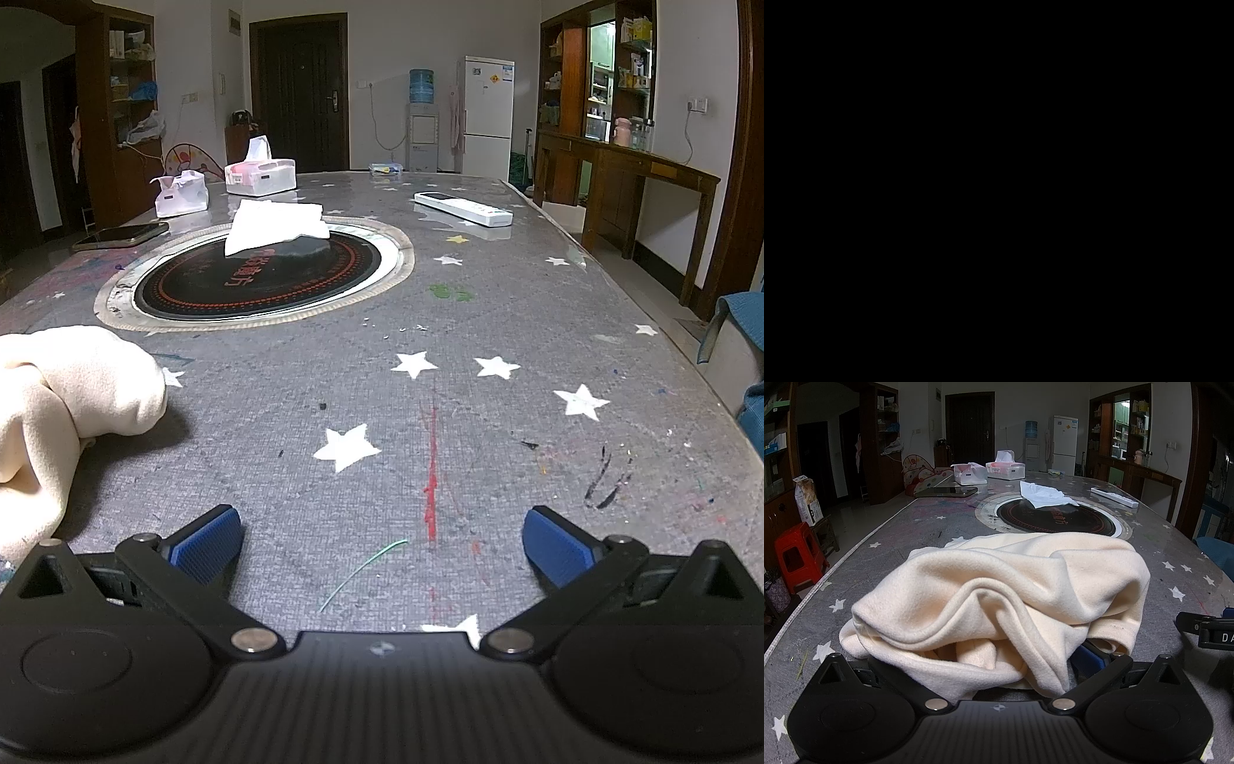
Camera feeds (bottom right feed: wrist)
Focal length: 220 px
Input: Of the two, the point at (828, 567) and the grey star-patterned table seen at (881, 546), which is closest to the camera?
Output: the grey star-patterned table seen at (881, 546)
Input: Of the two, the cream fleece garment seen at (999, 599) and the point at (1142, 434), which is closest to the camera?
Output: the cream fleece garment seen at (999, 599)
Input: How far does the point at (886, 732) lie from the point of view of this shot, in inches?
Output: 1.7 inches
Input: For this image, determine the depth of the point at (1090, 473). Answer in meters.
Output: 3.655 meters
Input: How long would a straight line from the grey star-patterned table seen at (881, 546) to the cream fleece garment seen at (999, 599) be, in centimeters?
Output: 28.4 centimeters
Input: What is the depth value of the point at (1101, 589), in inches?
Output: 4.3 inches
